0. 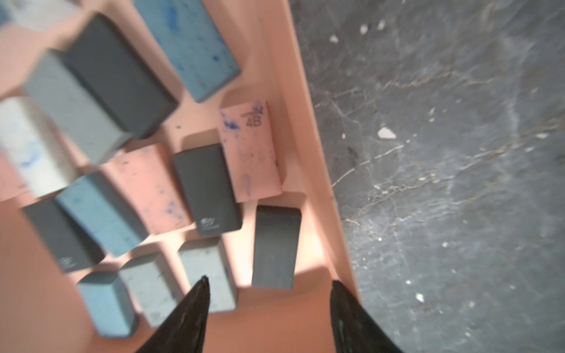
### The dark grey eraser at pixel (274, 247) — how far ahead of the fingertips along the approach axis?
~25mm

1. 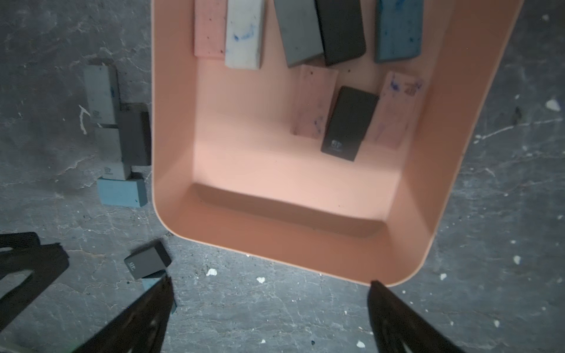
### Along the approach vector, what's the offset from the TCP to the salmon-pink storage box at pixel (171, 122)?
~83mm

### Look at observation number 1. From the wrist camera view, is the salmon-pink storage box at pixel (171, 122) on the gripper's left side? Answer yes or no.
yes

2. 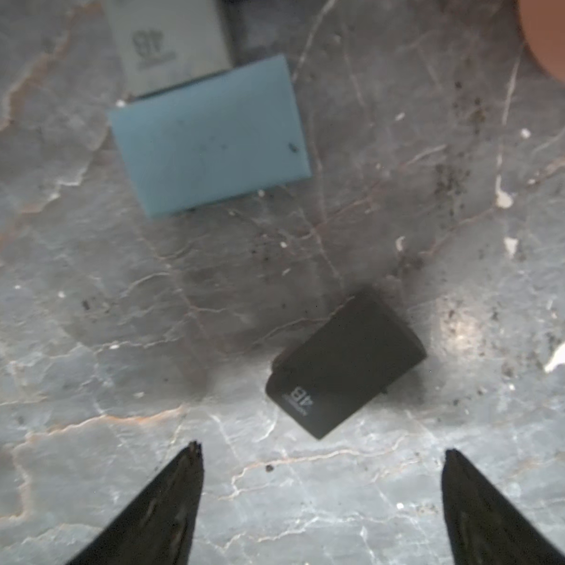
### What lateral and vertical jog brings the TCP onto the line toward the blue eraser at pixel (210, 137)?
29mm left, then 83mm up

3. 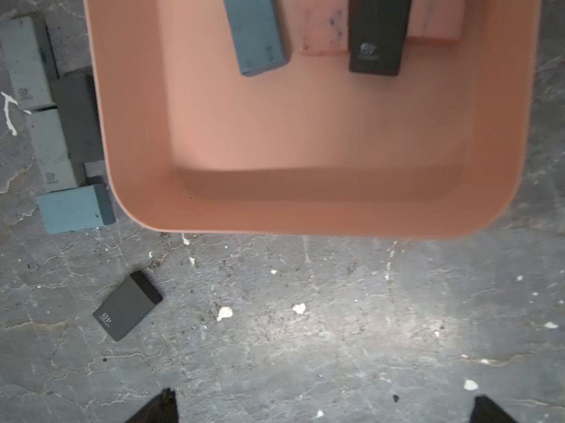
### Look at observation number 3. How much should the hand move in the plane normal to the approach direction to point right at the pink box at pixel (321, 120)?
5mm left, then 66mm up

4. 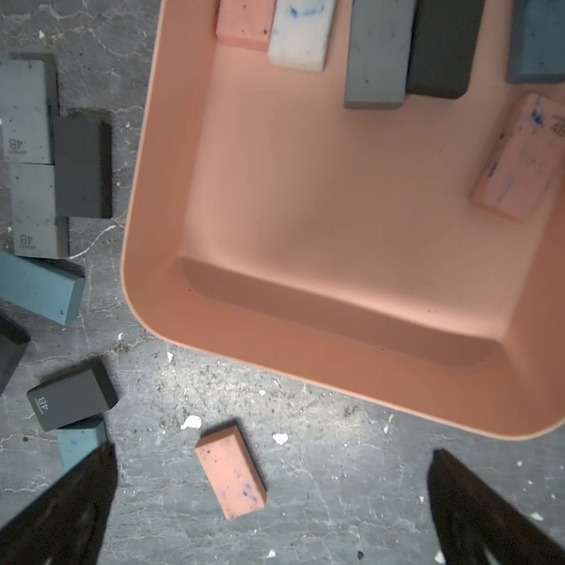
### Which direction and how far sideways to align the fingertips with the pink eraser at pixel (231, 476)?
26mm left

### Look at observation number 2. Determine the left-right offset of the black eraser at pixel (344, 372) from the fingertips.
5mm right

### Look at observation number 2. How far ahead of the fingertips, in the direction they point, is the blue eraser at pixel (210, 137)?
~22mm

